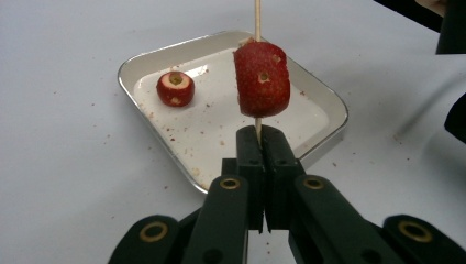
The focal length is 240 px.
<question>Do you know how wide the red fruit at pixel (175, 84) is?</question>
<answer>roughly 2.8 centimeters</answer>
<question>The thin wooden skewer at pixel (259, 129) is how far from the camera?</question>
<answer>roughly 9.5 centimeters</answer>
